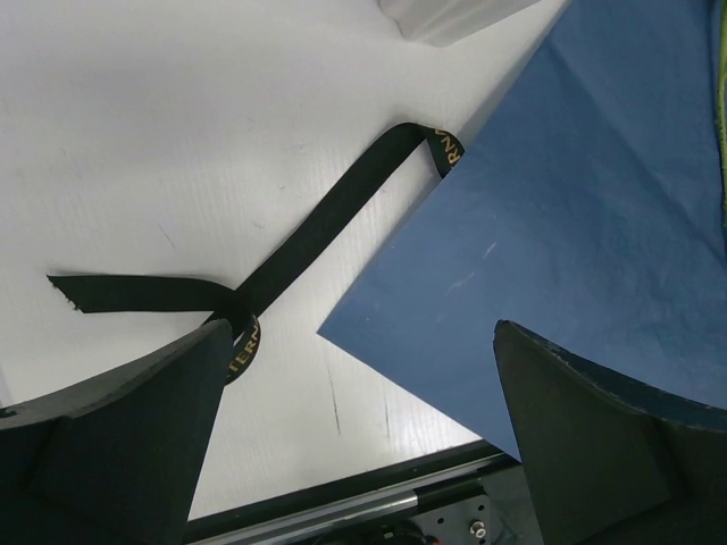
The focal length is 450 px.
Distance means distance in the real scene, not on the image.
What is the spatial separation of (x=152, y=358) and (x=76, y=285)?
21.1cm

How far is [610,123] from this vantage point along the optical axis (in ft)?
1.12

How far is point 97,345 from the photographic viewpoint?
28.8 centimetres

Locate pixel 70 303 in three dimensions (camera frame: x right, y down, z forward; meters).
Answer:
(-0.186, 0.015, 0.278)

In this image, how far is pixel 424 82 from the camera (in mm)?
299

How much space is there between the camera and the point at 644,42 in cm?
33.2

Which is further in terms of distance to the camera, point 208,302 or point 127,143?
point 208,302

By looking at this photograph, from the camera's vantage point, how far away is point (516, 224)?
13.29 inches

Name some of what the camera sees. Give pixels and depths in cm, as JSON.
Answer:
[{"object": "black ribbon", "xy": [318, 228], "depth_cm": 30.3}]

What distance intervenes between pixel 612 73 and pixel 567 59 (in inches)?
1.67

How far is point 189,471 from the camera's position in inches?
4.53

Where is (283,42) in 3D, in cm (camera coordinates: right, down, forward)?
(-5.1, -14.5, 27.1)

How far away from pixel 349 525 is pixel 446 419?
0.12m

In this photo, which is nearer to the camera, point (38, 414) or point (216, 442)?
point (38, 414)

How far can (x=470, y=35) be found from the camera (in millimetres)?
299

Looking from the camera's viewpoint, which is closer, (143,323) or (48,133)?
(48,133)

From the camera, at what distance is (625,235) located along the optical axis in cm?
37.1

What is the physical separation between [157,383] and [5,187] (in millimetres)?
238
